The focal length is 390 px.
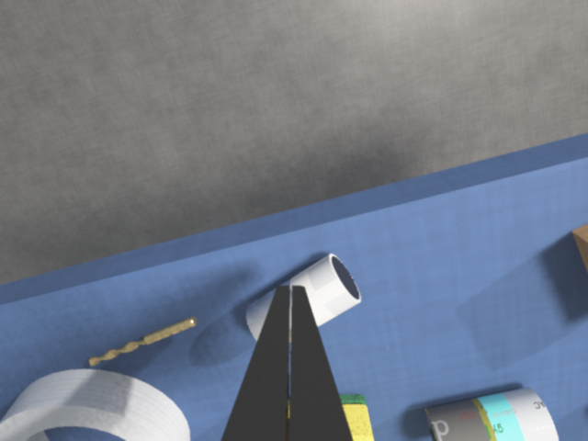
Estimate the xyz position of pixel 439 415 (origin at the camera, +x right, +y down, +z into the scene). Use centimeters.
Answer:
(8.4, 11.2, 22.5)

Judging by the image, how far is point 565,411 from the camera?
245 mm

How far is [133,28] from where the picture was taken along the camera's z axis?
0.757 meters

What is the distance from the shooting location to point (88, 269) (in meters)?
0.216

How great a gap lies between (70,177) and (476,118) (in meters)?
0.910

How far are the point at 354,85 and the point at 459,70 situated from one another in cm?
21.6

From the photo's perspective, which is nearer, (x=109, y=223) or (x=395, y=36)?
(x=395, y=36)

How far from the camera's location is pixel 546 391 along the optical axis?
0.778ft

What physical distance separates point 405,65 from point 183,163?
517mm

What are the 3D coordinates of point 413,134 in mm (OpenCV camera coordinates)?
(262, -188, 855)

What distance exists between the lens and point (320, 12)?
0.748 meters

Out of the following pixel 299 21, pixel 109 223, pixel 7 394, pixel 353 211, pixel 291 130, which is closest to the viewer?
pixel 353 211

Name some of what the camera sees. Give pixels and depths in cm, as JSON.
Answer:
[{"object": "battery", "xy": [322, 289], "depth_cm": 17.3}]

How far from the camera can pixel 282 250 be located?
0.627ft

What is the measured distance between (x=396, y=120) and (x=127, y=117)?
575 millimetres

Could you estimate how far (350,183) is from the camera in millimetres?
904

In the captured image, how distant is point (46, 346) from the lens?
217mm
